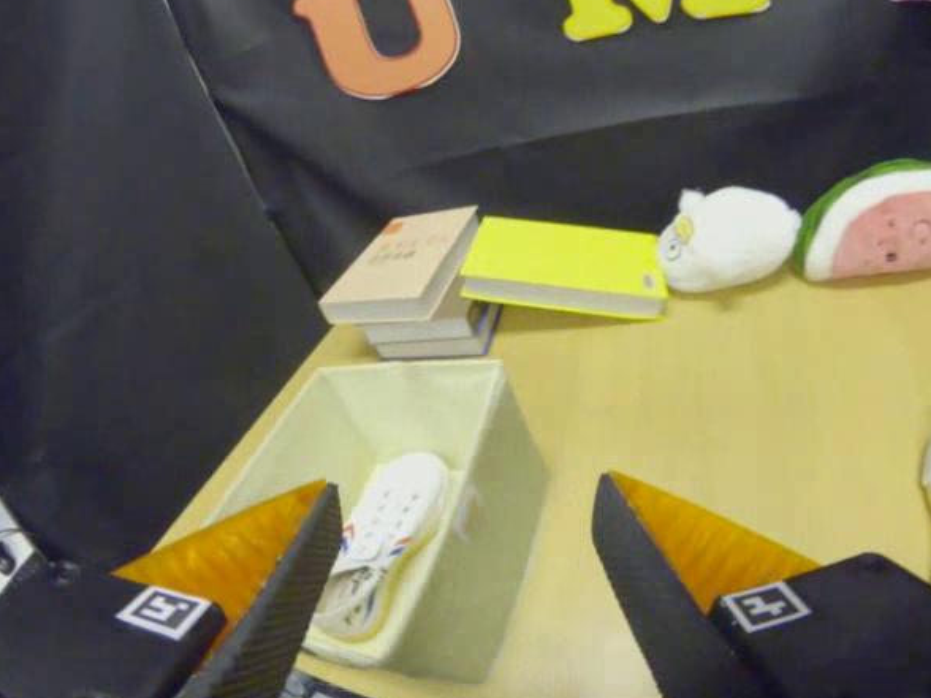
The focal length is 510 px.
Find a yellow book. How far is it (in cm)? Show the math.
Pixel: (567, 271)
Edges: (465, 258), (664, 278)
Apparent size = √((664 − 465)² + (278 − 258)²) = 200 px
True size ≈ 26.7 cm
Distance = focal length × true size / apparent size = 510 × 26.7 / 200 = 68.1 cm
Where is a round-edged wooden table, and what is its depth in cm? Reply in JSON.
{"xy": [786, 393], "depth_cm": 43.1}
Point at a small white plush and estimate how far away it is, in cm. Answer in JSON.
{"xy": [730, 238], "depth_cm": 57.4}
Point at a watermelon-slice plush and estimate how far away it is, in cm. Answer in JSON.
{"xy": [896, 222], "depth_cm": 44.5}
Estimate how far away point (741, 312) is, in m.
0.57
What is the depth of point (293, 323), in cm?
113.0
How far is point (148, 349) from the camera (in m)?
0.84
